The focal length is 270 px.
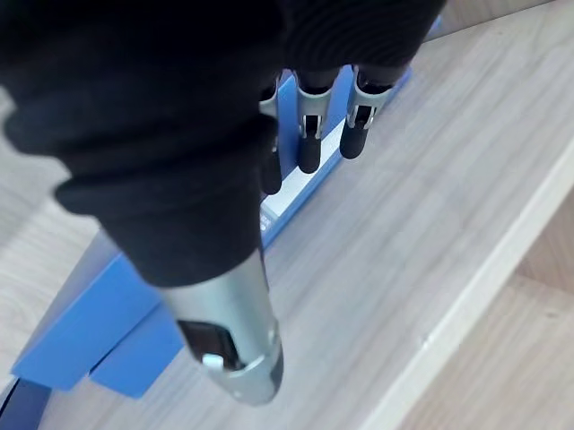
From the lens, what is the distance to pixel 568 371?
324 millimetres

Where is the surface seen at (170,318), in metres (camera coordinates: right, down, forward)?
(-0.070, 0.061, 0.176)

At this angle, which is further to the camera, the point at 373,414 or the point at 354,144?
the point at 354,144

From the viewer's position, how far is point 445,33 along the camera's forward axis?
21.7cm

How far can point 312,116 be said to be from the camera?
14.0 centimetres

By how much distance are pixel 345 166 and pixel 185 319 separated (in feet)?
0.52

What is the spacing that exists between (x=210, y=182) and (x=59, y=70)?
0.03m

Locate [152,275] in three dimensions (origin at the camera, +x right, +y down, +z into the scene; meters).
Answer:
(-0.024, 0.009, 0.050)

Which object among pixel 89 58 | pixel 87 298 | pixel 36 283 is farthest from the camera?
pixel 36 283

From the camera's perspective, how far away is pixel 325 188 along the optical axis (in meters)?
0.18

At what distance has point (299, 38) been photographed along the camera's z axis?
0.06 m

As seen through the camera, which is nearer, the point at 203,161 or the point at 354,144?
the point at 203,161

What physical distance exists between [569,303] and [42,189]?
0.69m

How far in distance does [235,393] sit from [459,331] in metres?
0.07

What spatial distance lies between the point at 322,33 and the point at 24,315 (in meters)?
0.46

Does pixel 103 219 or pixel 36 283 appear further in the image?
pixel 36 283

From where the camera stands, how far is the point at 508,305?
40.9cm

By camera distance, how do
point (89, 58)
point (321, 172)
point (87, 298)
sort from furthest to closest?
point (321, 172)
point (87, 298)
point (89, 58)

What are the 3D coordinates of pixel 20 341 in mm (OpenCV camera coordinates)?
(-331, 150, 342)

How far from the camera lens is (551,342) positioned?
0.35m

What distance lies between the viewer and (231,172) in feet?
0.14

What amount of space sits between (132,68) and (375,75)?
0.317ft

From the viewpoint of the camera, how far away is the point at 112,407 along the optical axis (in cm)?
19.2
